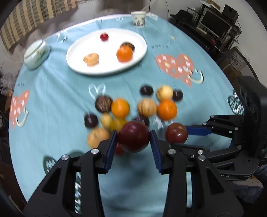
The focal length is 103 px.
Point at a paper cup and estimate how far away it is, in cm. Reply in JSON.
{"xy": [138, 19], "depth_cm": 34.6}
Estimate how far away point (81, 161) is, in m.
0.067
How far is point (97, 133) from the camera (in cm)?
16.4
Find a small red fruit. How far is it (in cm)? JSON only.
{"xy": [104, 36], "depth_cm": 30.0}
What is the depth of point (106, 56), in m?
0.281
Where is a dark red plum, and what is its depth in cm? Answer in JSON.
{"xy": [134, 136], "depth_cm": 10.4}
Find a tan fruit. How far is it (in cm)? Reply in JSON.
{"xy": [91, 59], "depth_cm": 23.6}
